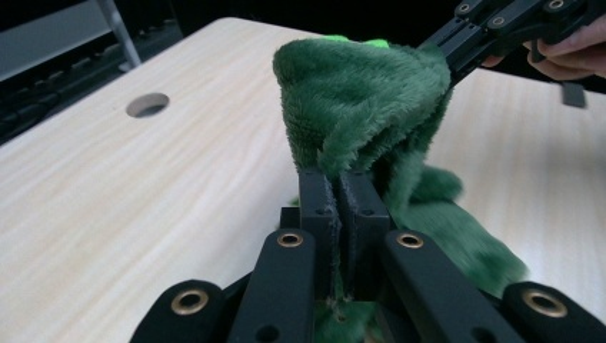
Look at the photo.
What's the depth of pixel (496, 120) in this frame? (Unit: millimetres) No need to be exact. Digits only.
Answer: 329
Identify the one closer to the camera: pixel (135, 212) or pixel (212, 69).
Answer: pixel (135, 212)
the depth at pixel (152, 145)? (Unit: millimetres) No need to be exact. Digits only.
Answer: 320
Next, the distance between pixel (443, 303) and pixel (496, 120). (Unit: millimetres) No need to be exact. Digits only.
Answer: 341
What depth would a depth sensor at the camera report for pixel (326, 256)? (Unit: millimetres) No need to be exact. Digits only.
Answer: 77
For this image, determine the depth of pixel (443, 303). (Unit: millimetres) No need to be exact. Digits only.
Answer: 52
